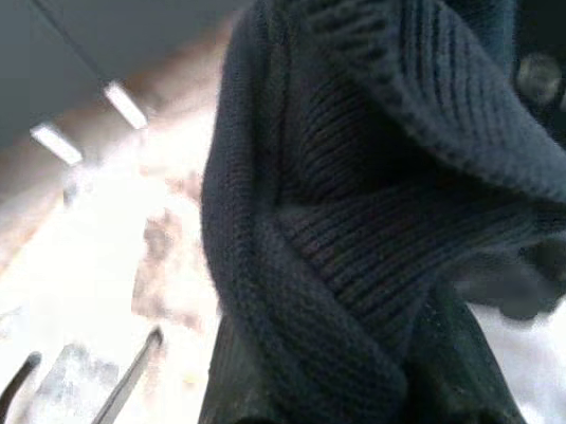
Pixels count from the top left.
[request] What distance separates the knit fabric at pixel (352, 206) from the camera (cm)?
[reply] 5.8
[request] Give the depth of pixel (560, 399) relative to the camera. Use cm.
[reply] 59.1
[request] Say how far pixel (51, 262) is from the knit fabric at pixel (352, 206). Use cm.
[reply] 101.2
